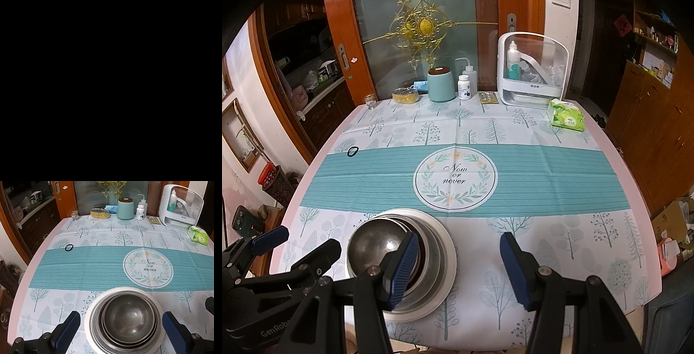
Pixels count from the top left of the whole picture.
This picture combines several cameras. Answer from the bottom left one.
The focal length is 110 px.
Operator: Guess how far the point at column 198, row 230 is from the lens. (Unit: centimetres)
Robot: Approximately 48.7 centimetres.
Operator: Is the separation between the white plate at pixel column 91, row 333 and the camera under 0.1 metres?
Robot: Nope.
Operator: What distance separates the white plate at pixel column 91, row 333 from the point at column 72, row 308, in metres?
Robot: Approximately 0.108 metres.
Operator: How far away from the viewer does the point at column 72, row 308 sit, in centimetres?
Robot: Approximately 32.4 centimetres.
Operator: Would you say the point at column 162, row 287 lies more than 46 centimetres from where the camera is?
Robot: Nope.
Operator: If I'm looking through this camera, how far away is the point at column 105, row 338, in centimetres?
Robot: Approximately 19.9 centimetres.
